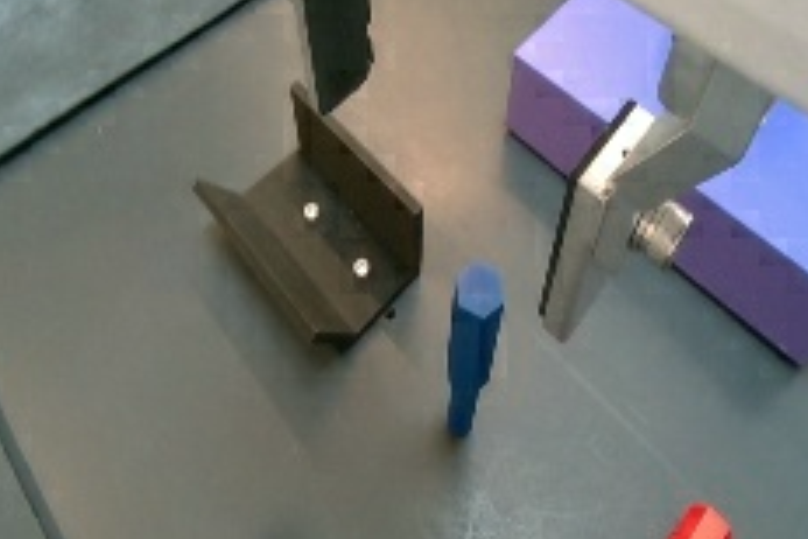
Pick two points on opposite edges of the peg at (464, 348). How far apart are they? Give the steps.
Real size ≈ 2.3 cm
Edge pixels: (447, 347), (496, 352)
Size in the image = √((496 − 447)² + (352 − 347)²) = 49 px
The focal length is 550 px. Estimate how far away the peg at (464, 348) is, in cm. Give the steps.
Depth = focal length × real size ÷ size in the image = 550 × 2.3 ÷ 49 = 25.8 cm
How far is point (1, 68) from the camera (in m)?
0.396
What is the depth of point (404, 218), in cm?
32.9
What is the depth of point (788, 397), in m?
0.323
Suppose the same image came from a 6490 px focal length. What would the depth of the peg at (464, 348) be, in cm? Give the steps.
Depth = focal length × real size ÷ size in the image = 6490 × 2.3 ÷ 49 = 304.6 cm
